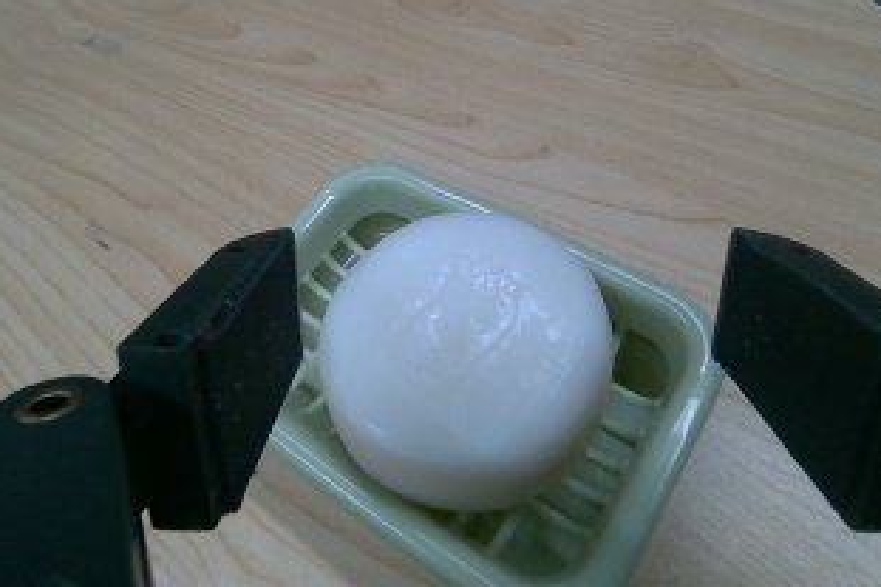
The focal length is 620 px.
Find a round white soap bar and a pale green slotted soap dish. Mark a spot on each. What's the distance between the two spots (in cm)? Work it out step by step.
Round white soap bar: pixel (468, 355), depth ≈ 12.8 cm
Pale green slotted soap dish: pixel (667, 333), depth ≈ 14.9 cm
Offset across the image ≈ 4.9 cm
Depth offset = 14.9 - 12.8 = 2.1 cm
Straight-line distance = sqrt(offset across the image^2 + depth offset^2) = sqrt(4.9^2 + 2.1^2) = 5.3 cm
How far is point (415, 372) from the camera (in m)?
0.128
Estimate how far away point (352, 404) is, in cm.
12.7
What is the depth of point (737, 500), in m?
0.152
